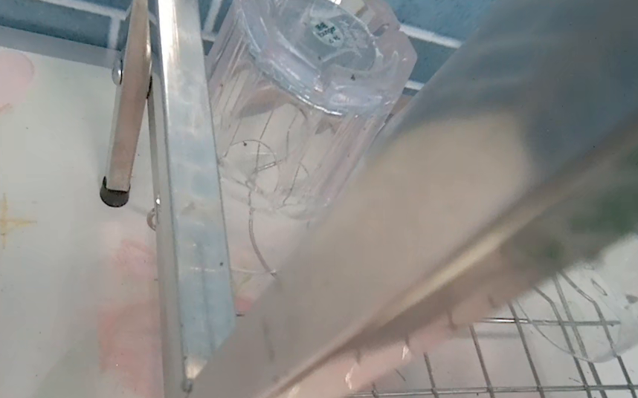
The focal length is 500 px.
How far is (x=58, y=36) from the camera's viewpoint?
343 mm

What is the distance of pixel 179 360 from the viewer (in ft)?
0.270

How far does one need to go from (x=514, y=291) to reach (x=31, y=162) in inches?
10.94

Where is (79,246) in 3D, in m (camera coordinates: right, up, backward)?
(-0.128, -0.023, -0.248)

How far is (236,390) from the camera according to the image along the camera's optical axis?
65 mm

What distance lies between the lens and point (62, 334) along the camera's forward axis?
0.218 m

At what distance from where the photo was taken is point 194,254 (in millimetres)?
89

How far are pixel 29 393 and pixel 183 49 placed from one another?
16.9 centimetres

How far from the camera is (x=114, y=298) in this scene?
24.1 centimetres

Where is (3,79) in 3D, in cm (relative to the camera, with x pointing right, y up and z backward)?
(-18.7, 6.6, -28.2)

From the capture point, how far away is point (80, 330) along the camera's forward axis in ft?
0.734

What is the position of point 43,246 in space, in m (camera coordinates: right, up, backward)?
(-0.143, -0.022, -0.239)

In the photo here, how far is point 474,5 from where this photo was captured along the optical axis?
0.411 metres

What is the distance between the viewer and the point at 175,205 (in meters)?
0.093
